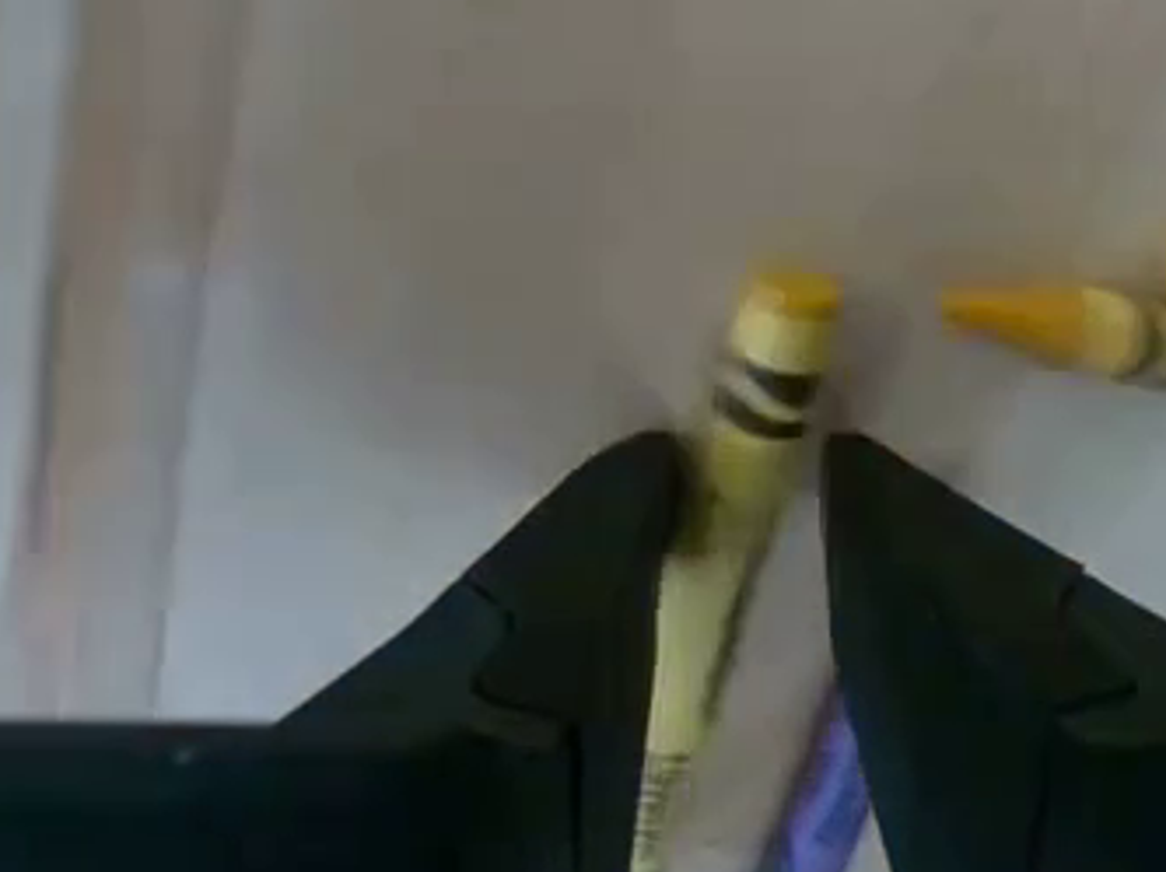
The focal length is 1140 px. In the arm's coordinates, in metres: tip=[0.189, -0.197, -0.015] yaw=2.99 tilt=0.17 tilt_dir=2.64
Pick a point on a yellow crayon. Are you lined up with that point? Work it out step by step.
Yellow crayon: at (740, 425)
Spot straight below the gripper: (746, 496)
Gap right in the picture ≈ -0.002 m
Gap up in the picture ≈ 0.010 m
Picture right, in the arm's axes = (cos(yaw), sin(yaw)) = (cos(2.99), sin(2.99)) = (-0.989, 0.151)
Picture up, in the arm's axes = (-sin(yaw), cos(yaw)) = (-0.151, -0.989)
Move = gap right · picture right + gap up · picture up = -0.002 · (-0.989, 0.151) + 0.010 · (-0.151, -0.989) = (0.000, -0.010) m
Goal = tip + move = (0.189, -0.197) + (0.000, -0.010) = (0.189, -0.207) m
Length of the move = √(0.000² + (-0.010)²) = 0.010 m
Lined up (within 0.02 m)? 0.010 < 0.02, so yes
